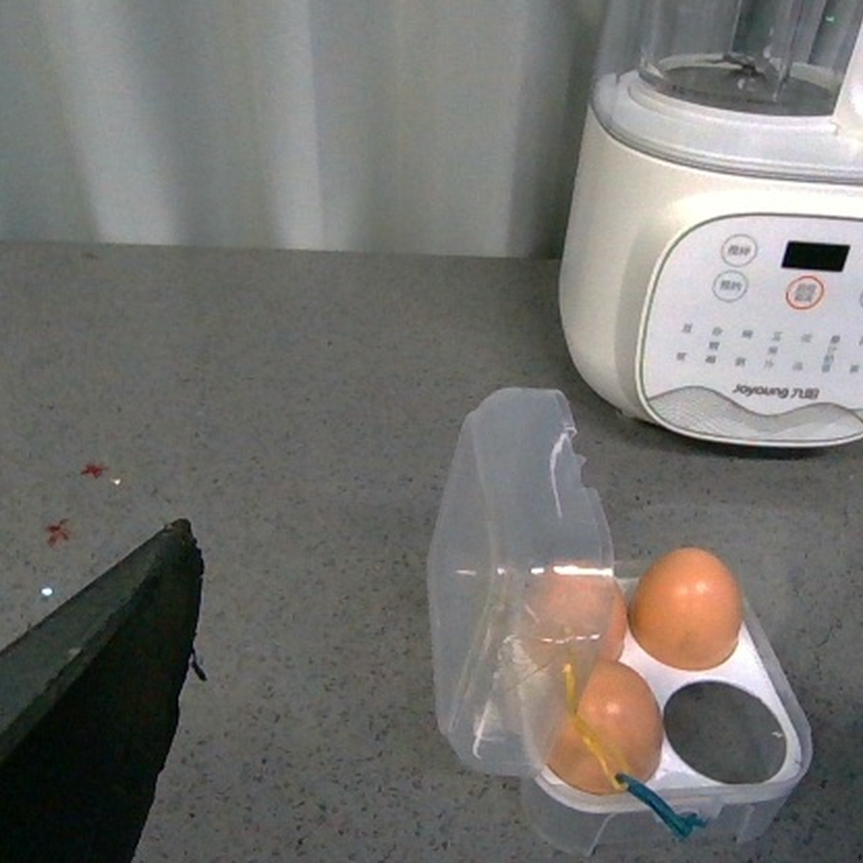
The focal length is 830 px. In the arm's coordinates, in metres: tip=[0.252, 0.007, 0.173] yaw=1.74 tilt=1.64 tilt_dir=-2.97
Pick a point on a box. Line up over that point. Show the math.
Box: pixel (754, 664)
Where the gripper would land: below the image
Offset right in the image ≈ 0.107 m
Offset up in the image ≈ 0.151 m
Image right, in the arm's axes = (cos(yaw), sin(yaw)) = (cos(1.74), sin(1.74)) = (-0.168, 0.986)
Image up, in the arm's axes = (-sin(yaw), cos(yaw)) = (-0.986, -0.168)
Move = offset right · image right + offset up · image up = 0.107 · (-0.168, 0.986) + 0.151 · (-0.986, -0.168) = (-0.167, 0.080) m
Target = tip + move = (0.252, 0.007) + (-0.167, 0.080) = (0.085, 0.087) m
Distance to move = √((-0.167)² + 0.080²) = 0.185 m
Lined up before the move (within 0.02 m)? 0.185 ≥ 0.02, so no
